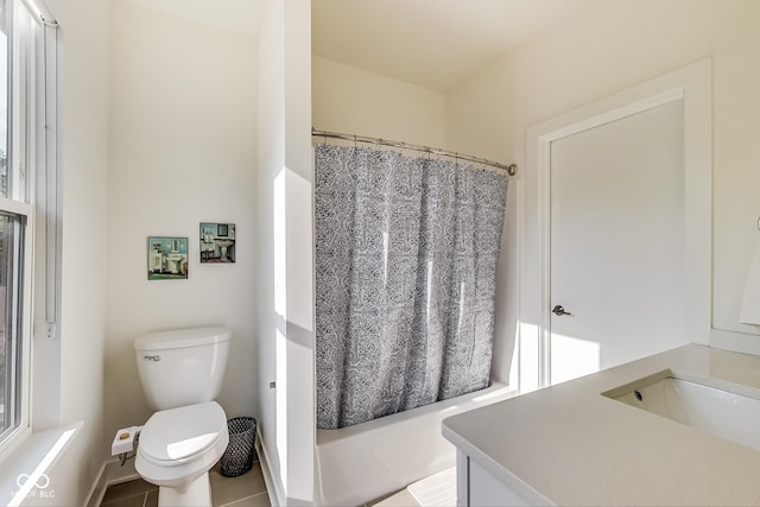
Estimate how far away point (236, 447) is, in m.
1.776
